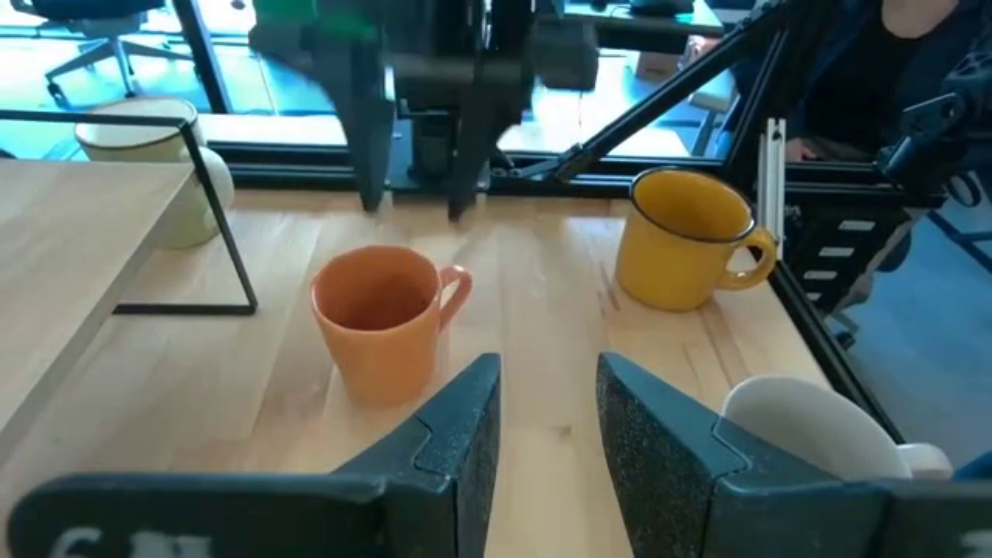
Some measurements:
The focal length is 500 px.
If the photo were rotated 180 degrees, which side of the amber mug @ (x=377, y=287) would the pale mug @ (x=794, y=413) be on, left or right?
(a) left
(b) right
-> a
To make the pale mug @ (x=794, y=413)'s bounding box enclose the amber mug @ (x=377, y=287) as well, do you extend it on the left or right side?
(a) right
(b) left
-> b
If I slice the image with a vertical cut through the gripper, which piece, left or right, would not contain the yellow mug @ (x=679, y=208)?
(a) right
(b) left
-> b
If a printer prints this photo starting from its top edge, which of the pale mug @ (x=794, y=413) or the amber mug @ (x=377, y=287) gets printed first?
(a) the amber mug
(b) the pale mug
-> a
